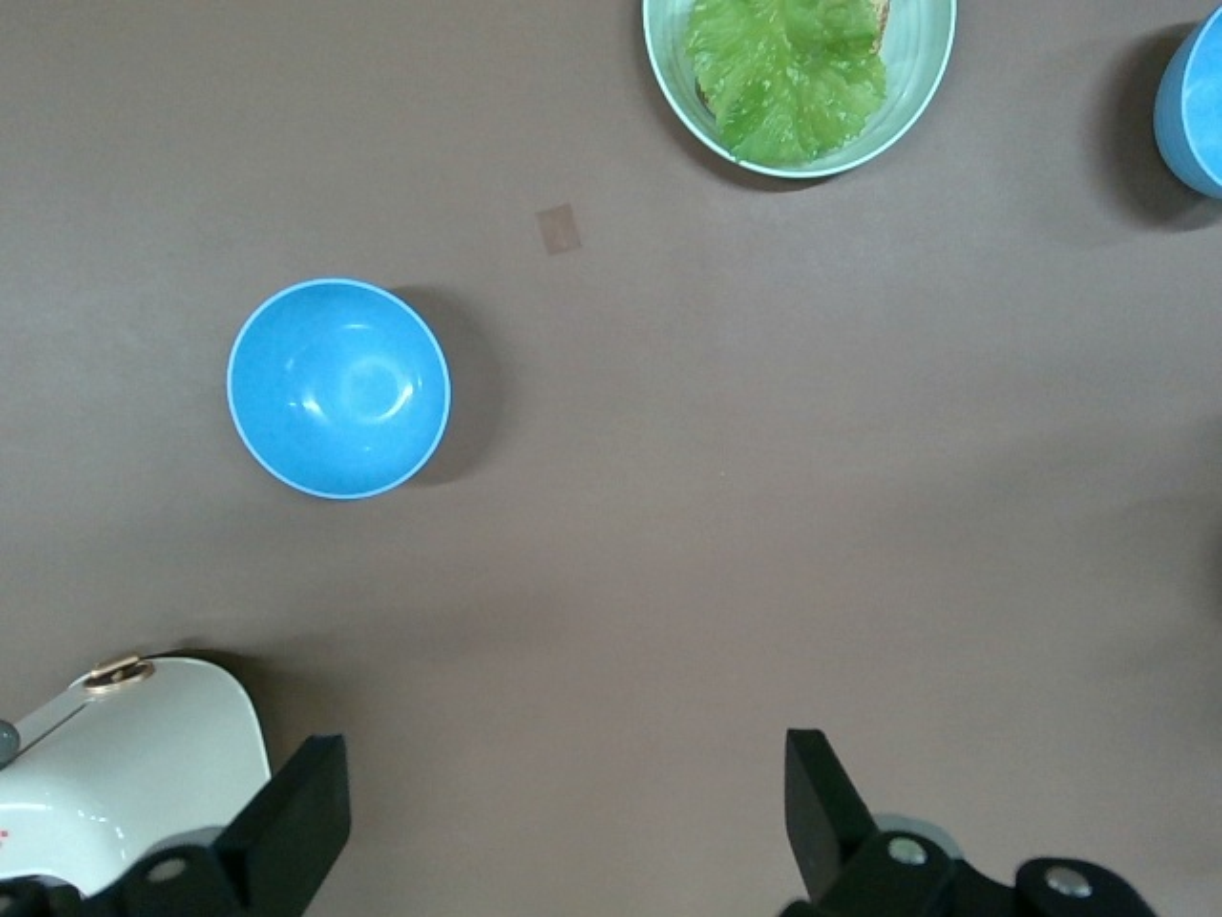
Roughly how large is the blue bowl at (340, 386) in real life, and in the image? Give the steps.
Actual span ≈ 13.7 cm
Edges: (228, 389), (451, 389)
Apparent span = 451 − 228 = 223 px
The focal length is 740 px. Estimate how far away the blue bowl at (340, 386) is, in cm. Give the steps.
Depth = focal length × actual span ÷ apparent span = 740 × 13.7 ÷ 223 = 45.5 cm
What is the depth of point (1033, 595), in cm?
55.3
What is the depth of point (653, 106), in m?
0.486
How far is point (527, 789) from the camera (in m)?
0.560
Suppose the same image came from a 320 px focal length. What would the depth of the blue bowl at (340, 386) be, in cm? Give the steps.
Depth = focal length × actual span ÷ apparent span = 320 × 13.7 ÷ 223 = 19.7 cm
